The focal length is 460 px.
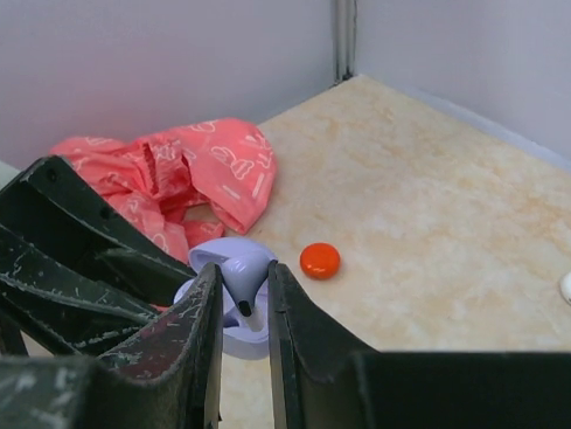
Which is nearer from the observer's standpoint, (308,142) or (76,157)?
(76,157)

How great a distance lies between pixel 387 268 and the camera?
21.96 inches

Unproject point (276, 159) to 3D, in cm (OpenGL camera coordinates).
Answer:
(-1.5, 8.7, -72.9)

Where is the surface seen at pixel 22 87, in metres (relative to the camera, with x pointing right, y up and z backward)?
(-0.353, 0.171, -0.591)

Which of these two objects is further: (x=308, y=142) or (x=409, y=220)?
(x=308, y=142)

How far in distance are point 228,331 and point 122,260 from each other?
74mm

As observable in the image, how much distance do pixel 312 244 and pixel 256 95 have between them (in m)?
0.391

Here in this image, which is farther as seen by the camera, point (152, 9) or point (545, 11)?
point (152, 9)

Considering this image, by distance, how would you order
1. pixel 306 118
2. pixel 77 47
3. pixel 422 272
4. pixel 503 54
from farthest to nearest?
1. pixel 306 118
2. pixel 503 54
3. pixel 77 47
4. pixel 422 272

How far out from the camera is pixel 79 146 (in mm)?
611

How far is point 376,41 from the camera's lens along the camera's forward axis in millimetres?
849

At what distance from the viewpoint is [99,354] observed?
21.9 centimetres

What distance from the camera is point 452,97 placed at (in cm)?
77.0

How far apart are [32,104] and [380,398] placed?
0.698 metres

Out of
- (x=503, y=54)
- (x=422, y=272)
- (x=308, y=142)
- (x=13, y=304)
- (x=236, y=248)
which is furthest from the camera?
(x=308, y=142)

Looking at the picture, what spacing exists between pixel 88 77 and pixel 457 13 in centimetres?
54.9

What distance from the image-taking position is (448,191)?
64.2 centimetres

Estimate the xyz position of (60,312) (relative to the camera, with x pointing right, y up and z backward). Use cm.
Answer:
(-11.0, -4.8, -21.7)

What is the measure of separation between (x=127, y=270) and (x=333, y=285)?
34.9 cm

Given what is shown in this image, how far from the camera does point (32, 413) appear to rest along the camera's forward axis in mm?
30

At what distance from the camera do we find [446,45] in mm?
727

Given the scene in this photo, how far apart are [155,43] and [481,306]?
0.568m

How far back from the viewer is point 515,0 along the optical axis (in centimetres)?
60.5
